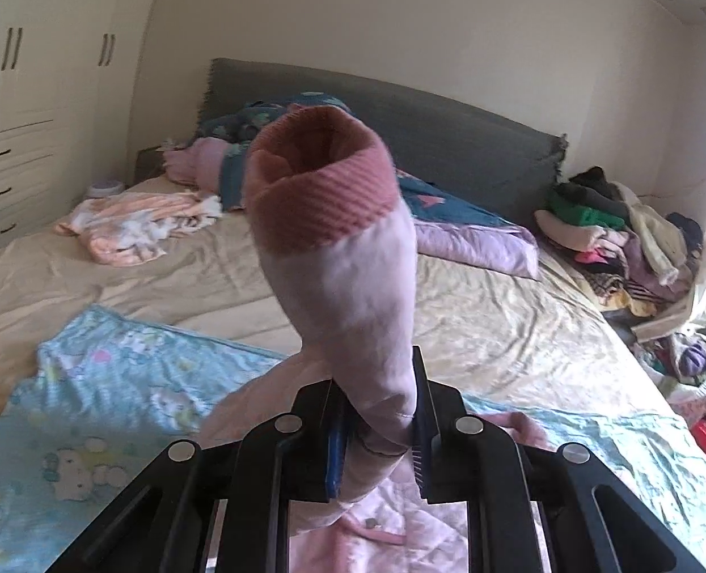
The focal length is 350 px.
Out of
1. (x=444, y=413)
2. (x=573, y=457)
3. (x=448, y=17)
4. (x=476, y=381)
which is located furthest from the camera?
(x=448, y=17)

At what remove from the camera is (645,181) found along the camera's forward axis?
1830mm

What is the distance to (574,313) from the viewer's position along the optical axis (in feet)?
3.253

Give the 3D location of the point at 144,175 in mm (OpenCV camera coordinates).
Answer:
(-1240, -632, 1720)

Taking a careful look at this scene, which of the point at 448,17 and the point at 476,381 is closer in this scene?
the point at 476,381

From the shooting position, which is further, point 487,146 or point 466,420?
point 487,146

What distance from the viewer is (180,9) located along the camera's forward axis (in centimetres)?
161.2

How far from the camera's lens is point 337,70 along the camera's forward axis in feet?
5.859

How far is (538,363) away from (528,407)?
180 mm

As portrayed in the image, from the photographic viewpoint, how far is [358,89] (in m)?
1.712

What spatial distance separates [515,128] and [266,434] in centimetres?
215.8

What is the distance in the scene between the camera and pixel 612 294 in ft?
4.445

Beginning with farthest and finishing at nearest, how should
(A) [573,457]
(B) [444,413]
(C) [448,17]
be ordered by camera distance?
(C) [448,17], (B) [444,413], (A) [573,457]

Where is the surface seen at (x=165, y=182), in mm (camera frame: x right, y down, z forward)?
(-829, -445, 1324)

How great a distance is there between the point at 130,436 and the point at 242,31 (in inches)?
89.30

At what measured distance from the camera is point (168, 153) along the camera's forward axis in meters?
1.471

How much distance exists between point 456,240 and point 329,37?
151.4 centimetres

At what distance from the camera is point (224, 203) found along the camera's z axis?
1.167 metres

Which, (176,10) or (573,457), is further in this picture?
(176,10)

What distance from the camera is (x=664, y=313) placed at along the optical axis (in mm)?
1279

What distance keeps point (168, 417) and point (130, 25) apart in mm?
2570

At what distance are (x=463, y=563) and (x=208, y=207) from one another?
110.0cm

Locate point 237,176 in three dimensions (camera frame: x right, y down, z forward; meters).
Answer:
(-0.422, -0.393, 1.176)
